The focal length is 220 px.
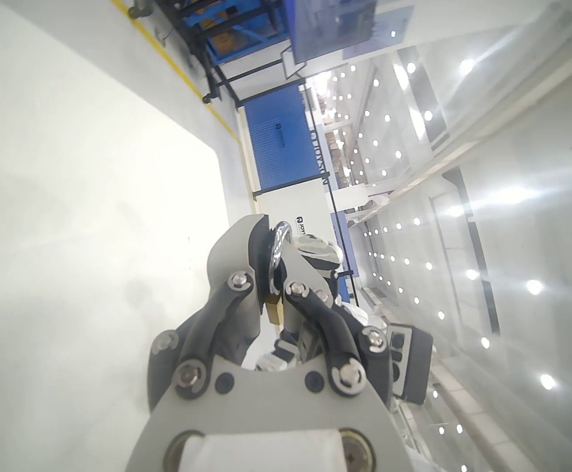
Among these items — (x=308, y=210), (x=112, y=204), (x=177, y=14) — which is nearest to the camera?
(x=112, y=204)

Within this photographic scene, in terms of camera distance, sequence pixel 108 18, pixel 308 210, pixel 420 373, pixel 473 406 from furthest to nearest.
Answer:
pixel 473 406
pixel 308 210
pixel 108 18
pixel 420 373

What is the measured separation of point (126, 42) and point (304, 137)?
2.349m

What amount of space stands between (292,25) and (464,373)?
6.904 m

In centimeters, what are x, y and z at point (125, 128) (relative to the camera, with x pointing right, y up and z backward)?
(-25.0, 17.5, -33.7)

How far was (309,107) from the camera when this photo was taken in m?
3.176

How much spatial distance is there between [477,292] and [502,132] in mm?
2902

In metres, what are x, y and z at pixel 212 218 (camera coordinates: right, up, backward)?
(-0.176, 0.047, -0.580)

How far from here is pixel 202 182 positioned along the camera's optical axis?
556 mm

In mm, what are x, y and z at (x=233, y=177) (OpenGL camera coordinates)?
(-566, 730, -2694)

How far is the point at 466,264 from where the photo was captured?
407.8 cm

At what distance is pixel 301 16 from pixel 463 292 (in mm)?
5484

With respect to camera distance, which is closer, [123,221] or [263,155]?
[123,221]

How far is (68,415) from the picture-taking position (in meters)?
0.192

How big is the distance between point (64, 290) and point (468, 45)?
4.961 metres

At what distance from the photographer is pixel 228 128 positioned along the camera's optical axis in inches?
114.08

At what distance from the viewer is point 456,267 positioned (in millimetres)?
4372

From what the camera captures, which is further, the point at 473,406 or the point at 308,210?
the point at 473,406

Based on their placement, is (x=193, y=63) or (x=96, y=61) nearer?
(x=96, y=61)

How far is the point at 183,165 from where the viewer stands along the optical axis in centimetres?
48.7

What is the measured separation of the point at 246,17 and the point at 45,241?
2.432 metres

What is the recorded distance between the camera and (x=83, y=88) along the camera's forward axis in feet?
0.894

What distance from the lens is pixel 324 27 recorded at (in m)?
1.843
